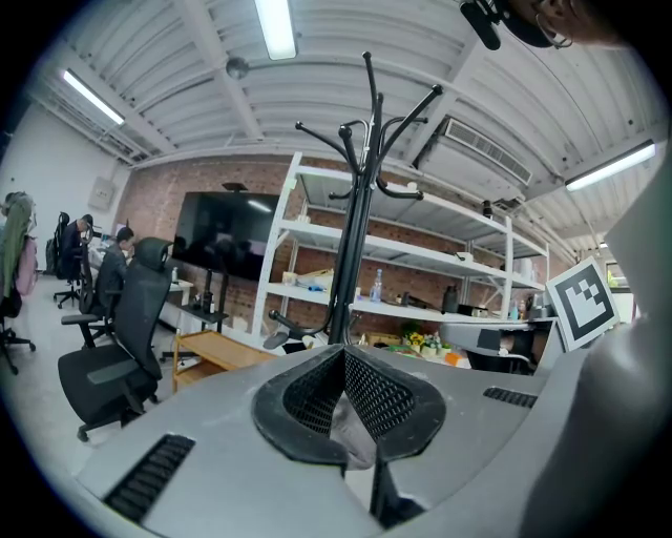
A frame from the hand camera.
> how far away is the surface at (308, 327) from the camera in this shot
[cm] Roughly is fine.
around 155 cm
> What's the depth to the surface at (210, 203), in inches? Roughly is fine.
around 46 in
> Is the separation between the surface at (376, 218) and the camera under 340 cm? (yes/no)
yes
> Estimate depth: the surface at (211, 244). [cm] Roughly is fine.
around 116 cm
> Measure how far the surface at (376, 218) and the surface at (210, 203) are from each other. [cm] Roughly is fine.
around 163 cm
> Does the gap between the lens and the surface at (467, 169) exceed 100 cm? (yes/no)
yes
